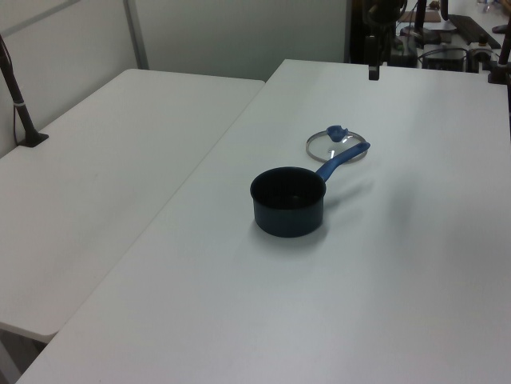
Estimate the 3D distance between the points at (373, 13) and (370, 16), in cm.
0.8
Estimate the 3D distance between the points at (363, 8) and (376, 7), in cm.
2.8
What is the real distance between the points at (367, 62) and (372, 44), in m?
0.039
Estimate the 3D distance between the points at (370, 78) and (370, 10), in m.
0.142
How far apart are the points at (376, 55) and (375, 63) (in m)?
0.016
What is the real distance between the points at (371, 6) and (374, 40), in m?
0.067
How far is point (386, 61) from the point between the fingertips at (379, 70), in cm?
4.3
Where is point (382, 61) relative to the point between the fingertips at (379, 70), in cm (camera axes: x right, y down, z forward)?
1.5, -2.8, 3.0
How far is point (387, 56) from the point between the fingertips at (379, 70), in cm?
4.6
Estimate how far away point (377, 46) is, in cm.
98.9
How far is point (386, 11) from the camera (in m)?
0.971
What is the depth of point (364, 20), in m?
1.007
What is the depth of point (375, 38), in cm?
98.1
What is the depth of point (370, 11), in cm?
98.1
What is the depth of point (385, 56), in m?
1.109
